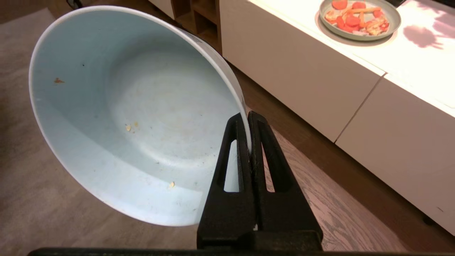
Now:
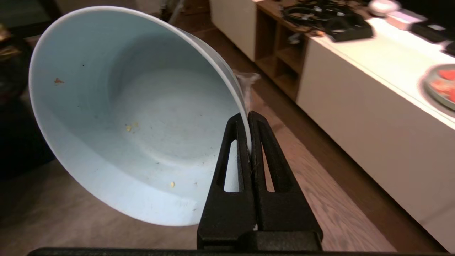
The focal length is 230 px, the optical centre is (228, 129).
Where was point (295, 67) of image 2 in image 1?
[213, 19]
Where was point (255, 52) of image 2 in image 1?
[173, 9]
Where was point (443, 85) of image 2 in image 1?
[333, 15]
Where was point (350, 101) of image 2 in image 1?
[264, 44]
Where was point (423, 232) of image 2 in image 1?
[341, 150]
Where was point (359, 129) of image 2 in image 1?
[277, 71]
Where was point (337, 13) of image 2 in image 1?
out of view
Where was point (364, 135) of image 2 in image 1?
[282, 75]
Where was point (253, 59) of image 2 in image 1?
[173, 17]
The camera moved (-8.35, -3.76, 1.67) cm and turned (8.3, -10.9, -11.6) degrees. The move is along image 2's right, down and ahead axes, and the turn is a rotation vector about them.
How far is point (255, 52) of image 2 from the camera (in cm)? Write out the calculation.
Match in image 1: (173, 9)
Lens distortion: small
Without the rotation = (173, 9) rotated by (-8.3, 10.9, 11.6) degrees = (239, 47)
Parallax in x = 239 - 255 = -16 px
Pixels from centre = 239 - 228 = 11 px
Depth = (focal length * move right - pixels from centre * move ahead) / parallax = (230 * (-8.35) - 11 * 1.67) / (-16) = (-1920.5 - 18.37) / (-16) = -1938.87 / (-16) = 121.2 cm
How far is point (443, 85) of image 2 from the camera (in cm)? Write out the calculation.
Match in image 1: (333, 15)
Lens distortion: small
Without the rotation = (333, 15) rotated by (-8.3, 10.9, 11.6) degrees = (403, 72)
Parallax in x = 403 - 443 = -40 px
Pixels from centre = 403 - 228 = 175 px
Depth = (focal length * move right - pixels from centre * move ahead) / parallax = (230 * (-8.35) - 175 * 1.67) / (-40) = (-1920.5 - 292.25) / (-40) = -2212.75 / (-40) = 55.3 cm
